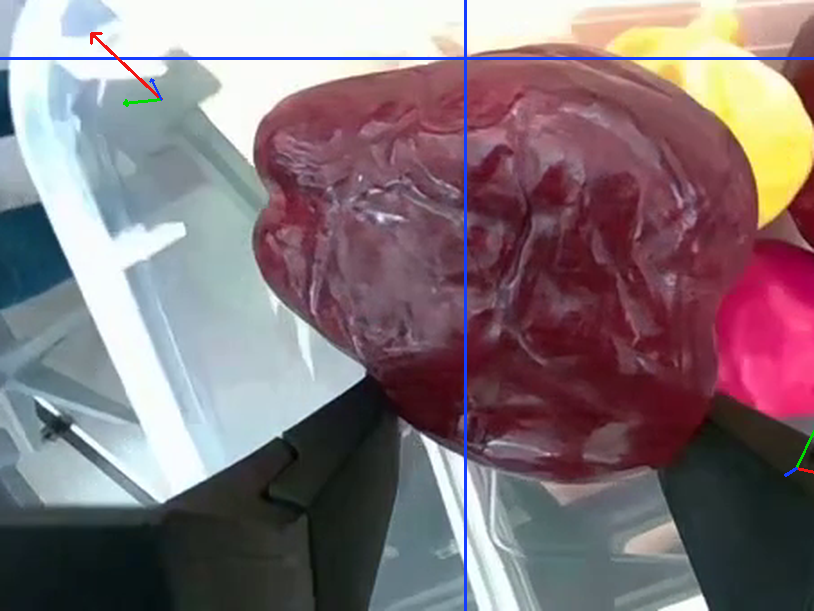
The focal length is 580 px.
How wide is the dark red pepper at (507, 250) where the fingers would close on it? 75 mm
